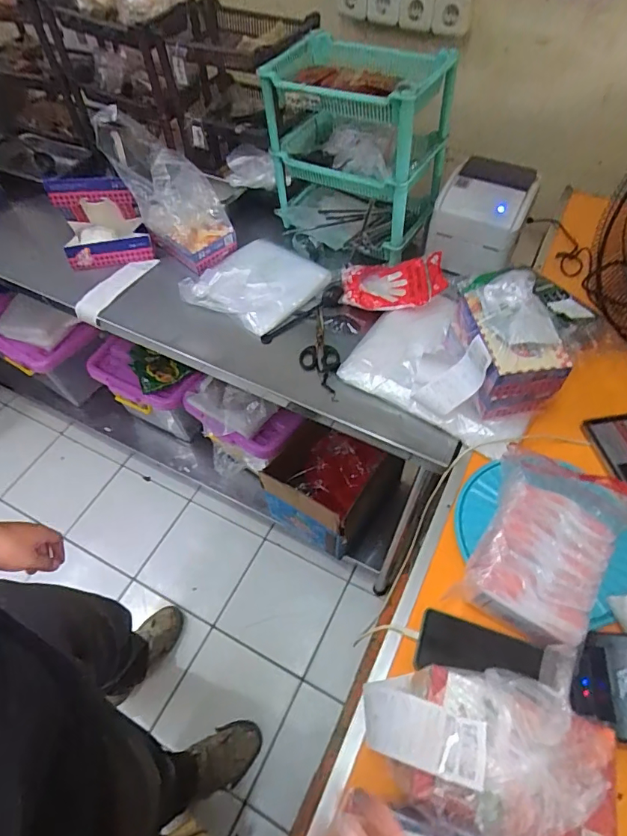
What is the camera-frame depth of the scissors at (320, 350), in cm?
87.9
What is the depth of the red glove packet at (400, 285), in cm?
91.4
